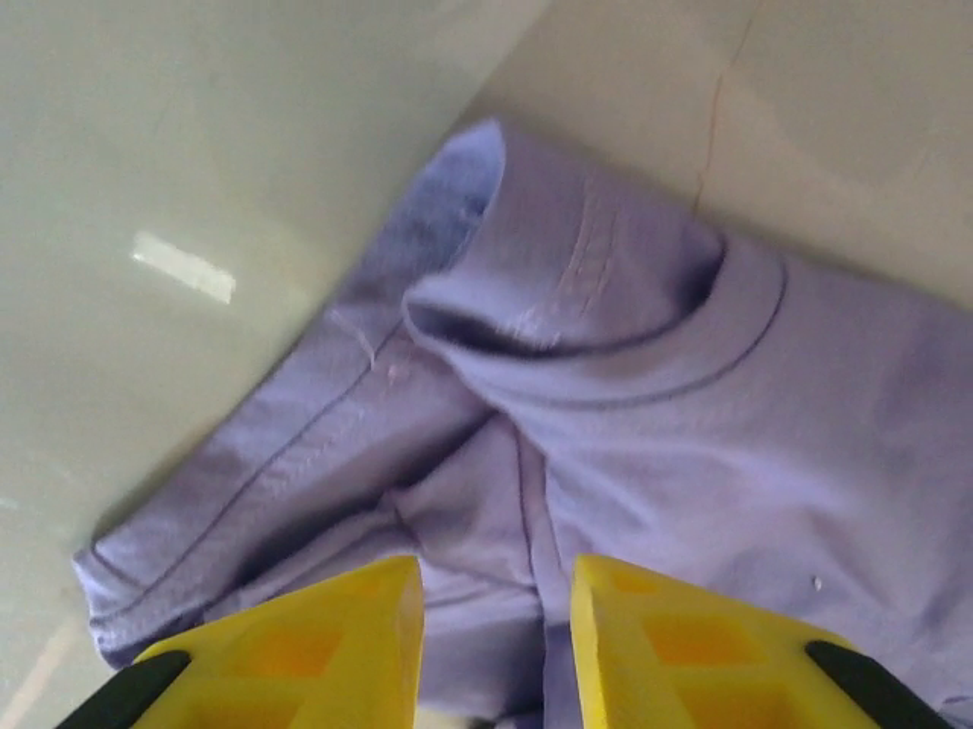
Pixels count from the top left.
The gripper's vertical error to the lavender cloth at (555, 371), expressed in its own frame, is 32 mm up.
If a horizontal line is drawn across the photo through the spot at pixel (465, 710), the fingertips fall above it.
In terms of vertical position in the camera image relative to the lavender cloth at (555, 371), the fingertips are further down.
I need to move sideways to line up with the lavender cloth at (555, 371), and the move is 9 mm to the right.
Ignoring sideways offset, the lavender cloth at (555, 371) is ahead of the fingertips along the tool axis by 12 mm.
